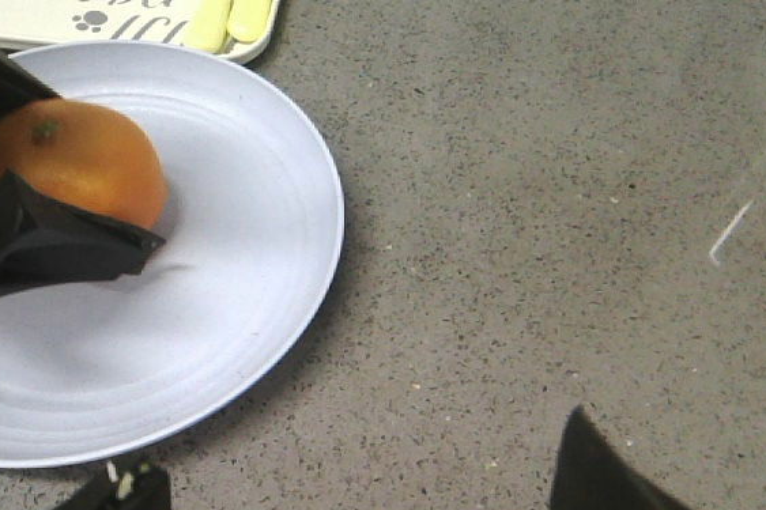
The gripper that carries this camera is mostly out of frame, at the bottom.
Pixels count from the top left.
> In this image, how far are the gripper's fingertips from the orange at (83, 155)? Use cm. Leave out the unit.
20.1
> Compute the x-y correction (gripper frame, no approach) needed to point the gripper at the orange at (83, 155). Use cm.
left: 10.5, then up: 3.5
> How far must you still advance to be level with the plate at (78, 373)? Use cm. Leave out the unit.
15.7
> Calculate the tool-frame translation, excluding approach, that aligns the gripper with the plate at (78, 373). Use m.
left: 0.116, then down: 0.053
